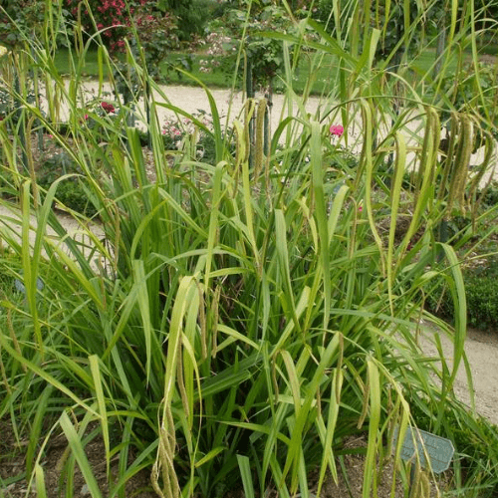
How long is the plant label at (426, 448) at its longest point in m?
0.14

